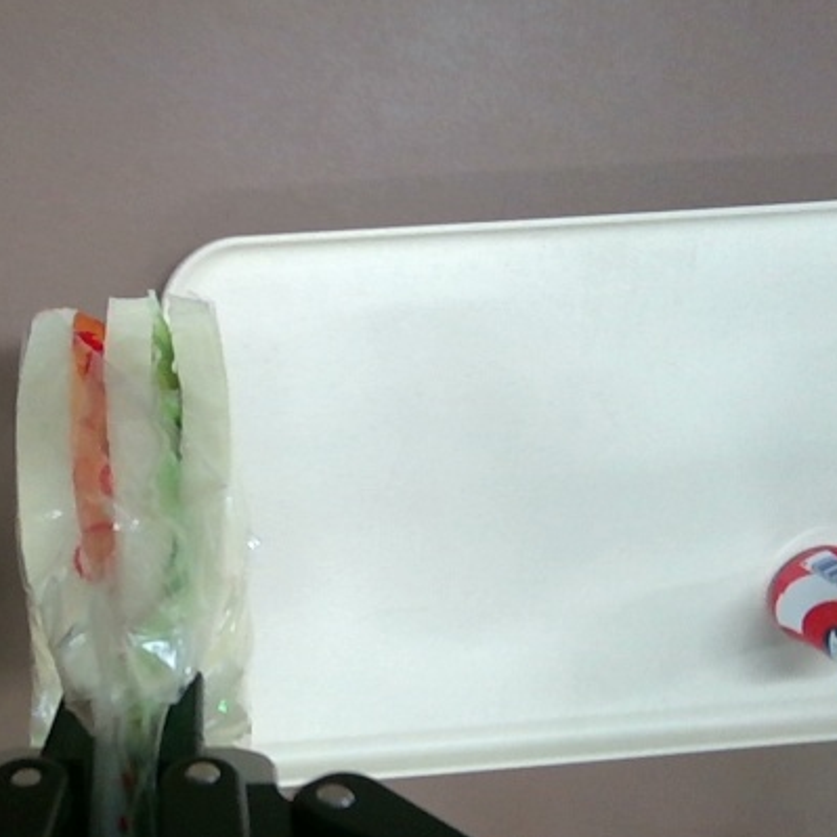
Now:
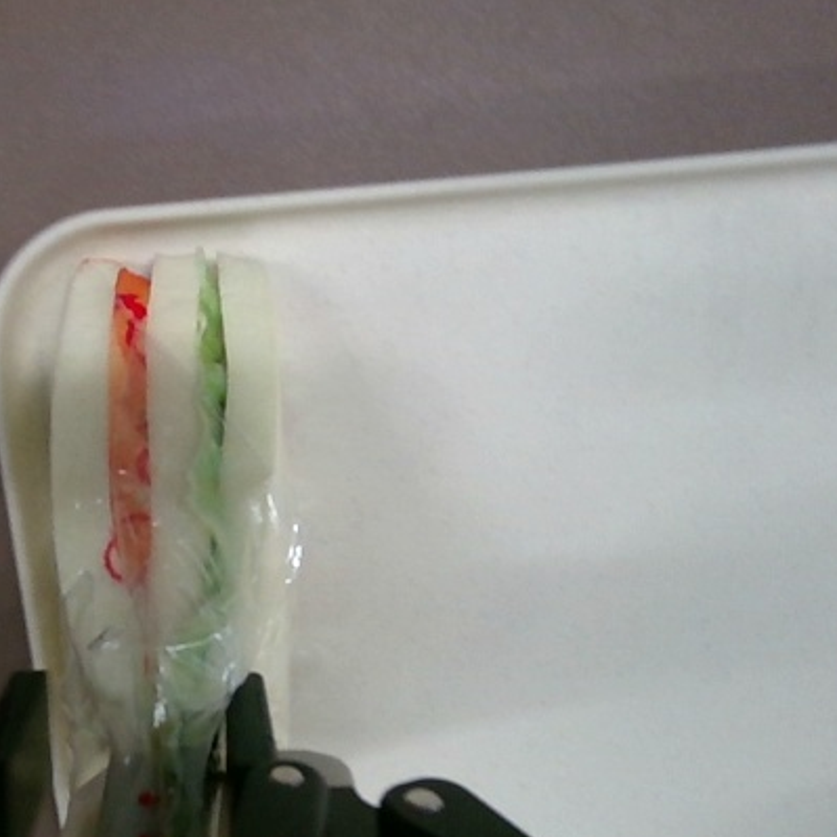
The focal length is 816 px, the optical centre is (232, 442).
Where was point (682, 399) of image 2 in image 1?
[572, 357]
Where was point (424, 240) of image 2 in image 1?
[424, 258]
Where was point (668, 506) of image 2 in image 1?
[562, 422]
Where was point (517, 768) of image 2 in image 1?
[467, 584]
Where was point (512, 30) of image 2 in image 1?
[480, 137]
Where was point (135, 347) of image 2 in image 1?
moved
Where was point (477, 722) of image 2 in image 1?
[444, 554]
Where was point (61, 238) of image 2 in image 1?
[209, 251]
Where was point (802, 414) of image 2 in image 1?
[642, 368]
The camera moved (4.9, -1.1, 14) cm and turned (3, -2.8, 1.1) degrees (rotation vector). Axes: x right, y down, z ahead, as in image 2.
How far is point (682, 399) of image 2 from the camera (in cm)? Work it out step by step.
Match in image 1: (572, 357)
Lens distortion: small
Corrected for the turn = (572, 357) rotated by (-3, 2.8, -1.1) degrees = (617, 392)
Parallax in x = 617 - 682 = -65 px
Pixels from centre = 617 - 232 = 385 px
Depth = (focal length × move right - pixels from centre × move ahead) / parallax = (816 × 4.9 - 385 × 14) / (-65) = (3998.4 - 5390) / (-65) = -1391.6 / (-65) = 21.4 cm
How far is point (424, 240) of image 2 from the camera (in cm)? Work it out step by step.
Match in image 1: (424, 258)
Lens distortion: small
Corrected for the turn = (424, 258) rotated by (-3, 2.8, -1.1) degrees = (461, 296)
Parallax in y = 296 - 240 = 56 px
Pixels from centre = 296 - 442 = -146 px
Depth = (focal length × move down - pixels from centre × move ahead) / parallax = (816 × (-1.1) - (-146) × 14) / 56 = (-897.6 - (-2044)) / 56 = 1146.4 / 56 = 20.5 cm
